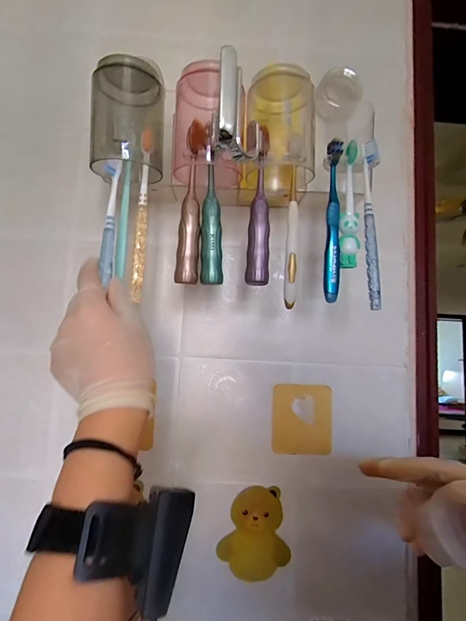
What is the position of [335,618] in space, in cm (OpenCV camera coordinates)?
(12.3, 36.9, 39.3)

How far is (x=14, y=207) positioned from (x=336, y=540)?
23.50 inches

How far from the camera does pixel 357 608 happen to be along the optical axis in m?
0.40

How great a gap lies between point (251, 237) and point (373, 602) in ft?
1.51

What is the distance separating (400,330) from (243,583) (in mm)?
368

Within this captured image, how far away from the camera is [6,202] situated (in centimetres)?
44.4

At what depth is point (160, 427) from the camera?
0.42 metres

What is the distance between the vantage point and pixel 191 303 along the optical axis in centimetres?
43.5

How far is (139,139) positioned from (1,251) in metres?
0.24

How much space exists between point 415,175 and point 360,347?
9.97 inches

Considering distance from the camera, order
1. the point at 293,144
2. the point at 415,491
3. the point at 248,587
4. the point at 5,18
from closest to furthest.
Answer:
the point at 415,491, the point at 293,144, the point at 248,587, the point at 5,18

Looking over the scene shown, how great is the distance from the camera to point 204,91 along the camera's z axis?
1.118 feet

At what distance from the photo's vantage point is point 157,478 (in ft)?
1.32

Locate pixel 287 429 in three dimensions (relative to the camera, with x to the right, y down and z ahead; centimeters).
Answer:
(6.9, 15.0, 41.6)

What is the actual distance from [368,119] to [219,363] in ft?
1.17

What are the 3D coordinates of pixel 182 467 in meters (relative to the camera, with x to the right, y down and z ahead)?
(-0.064, 0.197, 0.411)

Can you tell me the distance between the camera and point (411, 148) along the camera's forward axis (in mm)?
458

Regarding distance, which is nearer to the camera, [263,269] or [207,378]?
[263,269]

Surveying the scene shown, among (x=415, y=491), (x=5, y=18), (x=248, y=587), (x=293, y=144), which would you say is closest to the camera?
(x=415, y=491)

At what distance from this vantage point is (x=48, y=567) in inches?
6.91

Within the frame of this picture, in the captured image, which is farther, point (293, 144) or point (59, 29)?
point (59, 29)

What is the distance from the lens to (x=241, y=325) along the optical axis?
0.44 metres

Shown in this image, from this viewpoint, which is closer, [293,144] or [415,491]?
[415,491]
